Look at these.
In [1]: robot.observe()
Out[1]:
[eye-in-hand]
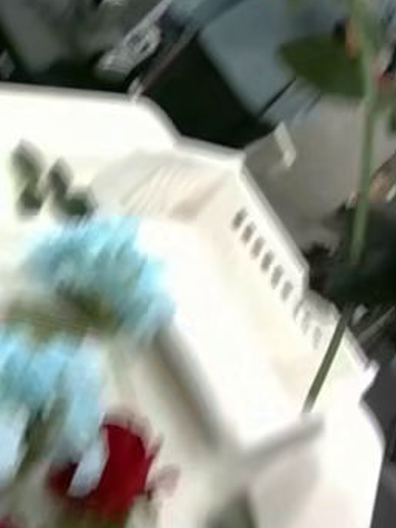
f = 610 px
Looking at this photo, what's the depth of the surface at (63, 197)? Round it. 0.69 m.
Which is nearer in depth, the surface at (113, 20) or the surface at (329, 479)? The surface at (329, 479).
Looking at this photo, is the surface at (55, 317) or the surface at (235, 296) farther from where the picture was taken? The surface at (235, 296).
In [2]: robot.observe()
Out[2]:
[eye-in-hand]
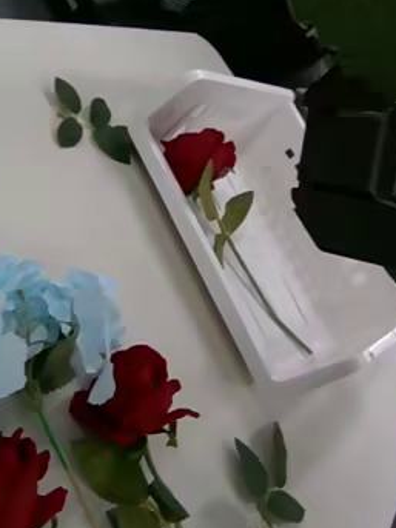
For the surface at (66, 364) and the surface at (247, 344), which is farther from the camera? The surface at (247, 344).
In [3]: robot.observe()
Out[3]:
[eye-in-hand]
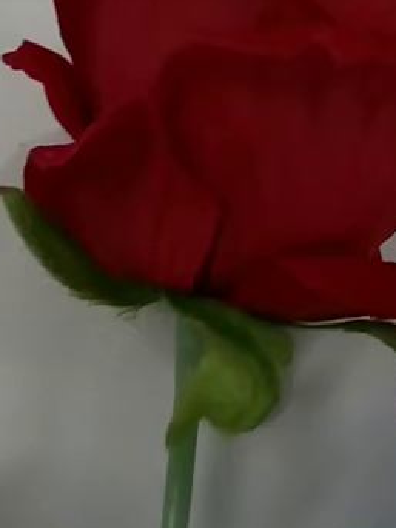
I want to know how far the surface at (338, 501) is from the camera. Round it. 0.14 m.
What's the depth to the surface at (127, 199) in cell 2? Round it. 0.67 m.
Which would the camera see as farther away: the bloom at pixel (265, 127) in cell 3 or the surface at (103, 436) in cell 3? The surface at (103, 436) in cell 3.
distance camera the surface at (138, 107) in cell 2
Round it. 0.78 m.
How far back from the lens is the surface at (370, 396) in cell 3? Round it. 0.15 m.
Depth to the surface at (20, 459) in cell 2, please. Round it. 0.38 m.
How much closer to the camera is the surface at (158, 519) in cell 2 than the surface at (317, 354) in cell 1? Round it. 0.37 m.
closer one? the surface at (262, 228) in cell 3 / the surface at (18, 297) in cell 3 The surface at (262, 228) in cell 3.
